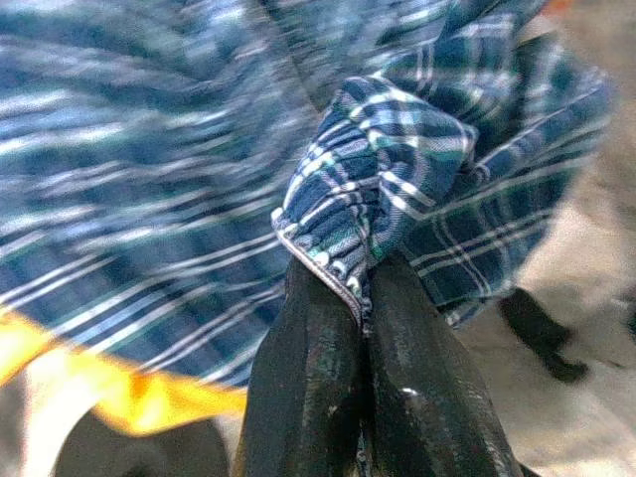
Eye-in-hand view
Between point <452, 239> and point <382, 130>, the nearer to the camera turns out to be point <382, 130>.
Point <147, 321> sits 4.9 inches from the camera.
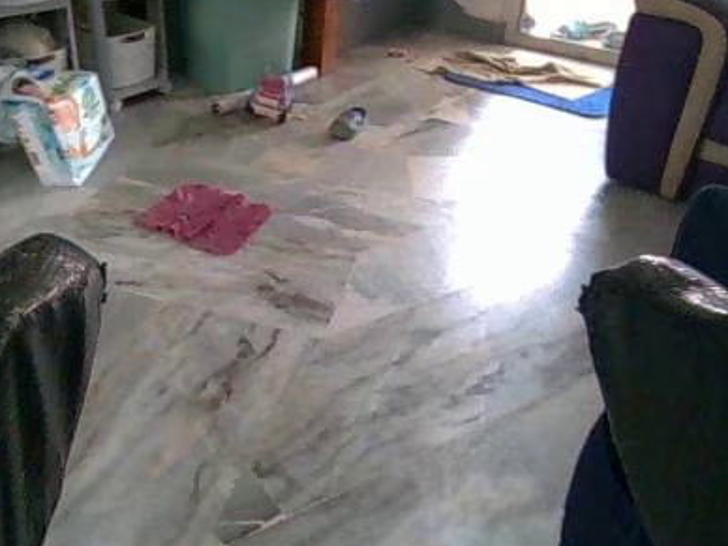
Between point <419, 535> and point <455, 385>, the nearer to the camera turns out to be point <419, 535>.
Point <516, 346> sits 54.3 inches from the camera.
